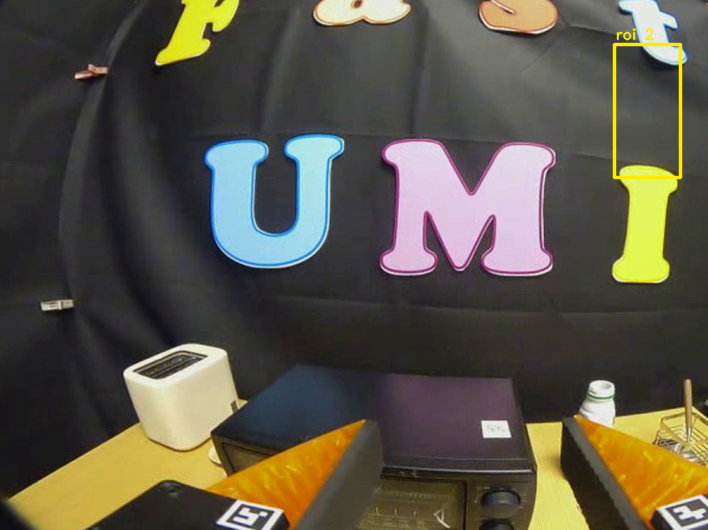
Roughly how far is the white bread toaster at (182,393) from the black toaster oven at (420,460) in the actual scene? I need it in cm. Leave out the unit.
43.7
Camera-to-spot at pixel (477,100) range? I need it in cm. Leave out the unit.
75.1
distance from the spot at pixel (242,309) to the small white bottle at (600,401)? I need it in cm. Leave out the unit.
73.8
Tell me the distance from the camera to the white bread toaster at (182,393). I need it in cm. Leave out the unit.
57.1
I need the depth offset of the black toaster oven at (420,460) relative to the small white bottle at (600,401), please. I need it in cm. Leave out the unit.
-11.0
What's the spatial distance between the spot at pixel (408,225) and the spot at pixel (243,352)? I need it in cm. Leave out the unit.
50.4
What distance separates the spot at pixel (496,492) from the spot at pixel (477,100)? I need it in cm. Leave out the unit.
81.9
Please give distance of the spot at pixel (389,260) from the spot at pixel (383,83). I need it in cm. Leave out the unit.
44.8
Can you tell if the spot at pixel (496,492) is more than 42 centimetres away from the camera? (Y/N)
N.
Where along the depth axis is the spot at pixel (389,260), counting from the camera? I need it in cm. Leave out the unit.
80.9
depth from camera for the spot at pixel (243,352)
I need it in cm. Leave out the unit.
87.4
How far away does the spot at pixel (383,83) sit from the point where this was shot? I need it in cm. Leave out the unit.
77.8
